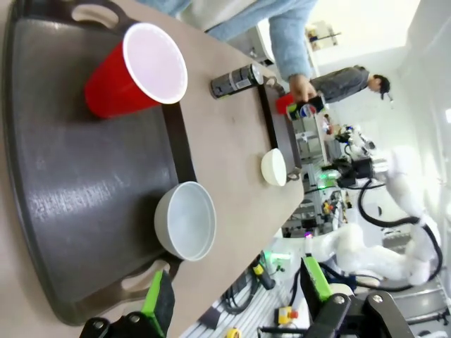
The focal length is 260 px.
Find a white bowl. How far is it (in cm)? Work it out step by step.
Location: (185, 215)
Edges: (185, 182), (185, 259)
Apparent span = 259 - 182 = 77 px
Physical span ~ 11.4 cm
Distance = focal length * physical span / apparent span = 260 * 11.4 / 77 = 38.5 cm
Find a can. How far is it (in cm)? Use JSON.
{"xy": [244, 77], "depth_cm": 51.7}
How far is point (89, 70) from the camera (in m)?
0.29
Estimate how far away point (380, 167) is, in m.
0.67
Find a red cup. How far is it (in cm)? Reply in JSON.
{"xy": [130, 72], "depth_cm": 21.8}
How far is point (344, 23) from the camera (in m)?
3.21
